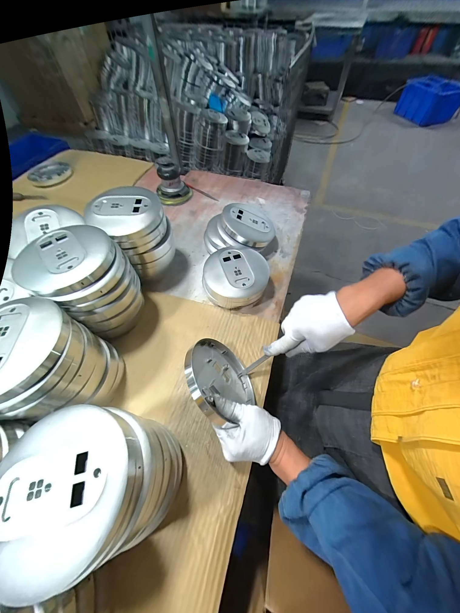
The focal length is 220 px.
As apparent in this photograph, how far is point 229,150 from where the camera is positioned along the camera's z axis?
42.29 inches

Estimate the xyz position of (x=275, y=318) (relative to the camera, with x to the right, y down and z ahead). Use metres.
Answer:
(0.098, 0.025, 0.468)

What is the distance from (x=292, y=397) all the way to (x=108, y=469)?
0.330m

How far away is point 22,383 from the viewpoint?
25.0 cm

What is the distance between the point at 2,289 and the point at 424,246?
60.9cm

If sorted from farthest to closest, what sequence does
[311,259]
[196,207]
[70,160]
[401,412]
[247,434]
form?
1. [311,259]
2. [70,160]
3. [196,207]
4. [247,434]
5. [401,412]

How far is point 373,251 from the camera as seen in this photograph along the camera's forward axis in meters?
1.577

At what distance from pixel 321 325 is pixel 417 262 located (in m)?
0.146

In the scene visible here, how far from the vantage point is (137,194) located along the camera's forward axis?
41.1cm

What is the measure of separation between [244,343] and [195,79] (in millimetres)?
1436

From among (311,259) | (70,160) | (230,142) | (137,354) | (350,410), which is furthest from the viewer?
(311,259)

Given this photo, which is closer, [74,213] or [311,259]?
[74,213]

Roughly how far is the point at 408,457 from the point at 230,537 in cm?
24.8

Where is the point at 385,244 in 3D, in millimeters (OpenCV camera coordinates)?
(1134, -455, 1597)

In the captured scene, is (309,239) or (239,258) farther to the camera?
(309,239)

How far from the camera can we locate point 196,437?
1.142ft

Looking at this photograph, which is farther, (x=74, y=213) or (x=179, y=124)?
(x=179, y=124)

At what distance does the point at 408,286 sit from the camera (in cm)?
29.4

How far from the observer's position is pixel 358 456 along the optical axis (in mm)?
308

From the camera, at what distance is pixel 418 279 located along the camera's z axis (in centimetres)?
28.2

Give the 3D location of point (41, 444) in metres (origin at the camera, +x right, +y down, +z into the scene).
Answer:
(-0.185, 0.135, 0.215)

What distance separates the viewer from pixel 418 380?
0.230 m

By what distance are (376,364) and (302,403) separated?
0.481 ft
